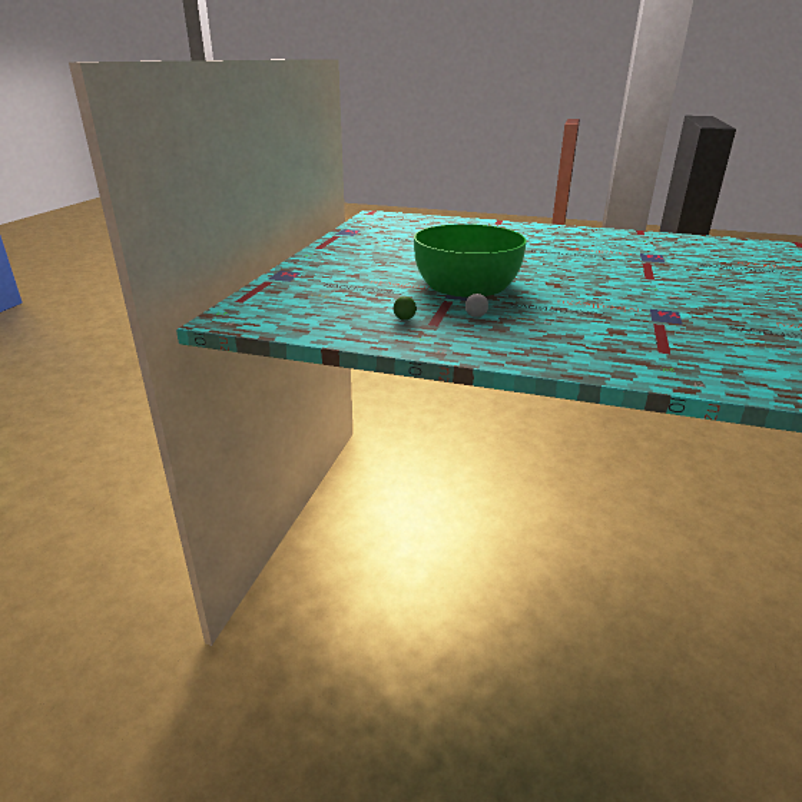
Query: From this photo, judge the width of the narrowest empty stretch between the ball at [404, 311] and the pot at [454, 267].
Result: 11.2 centimetres
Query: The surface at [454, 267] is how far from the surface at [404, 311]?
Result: 15.7 centimetres
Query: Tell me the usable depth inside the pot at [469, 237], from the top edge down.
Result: 9.1 centimetres
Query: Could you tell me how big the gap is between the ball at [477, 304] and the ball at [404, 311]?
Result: 9.1 centimetres
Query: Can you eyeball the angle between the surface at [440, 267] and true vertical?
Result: 8°
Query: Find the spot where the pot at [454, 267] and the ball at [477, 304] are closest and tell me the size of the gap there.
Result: 5.8 centimetres
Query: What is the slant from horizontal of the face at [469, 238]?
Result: 84°
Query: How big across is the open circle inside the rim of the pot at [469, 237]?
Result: 22.2 centimetres
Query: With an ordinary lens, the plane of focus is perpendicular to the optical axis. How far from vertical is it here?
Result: 30°
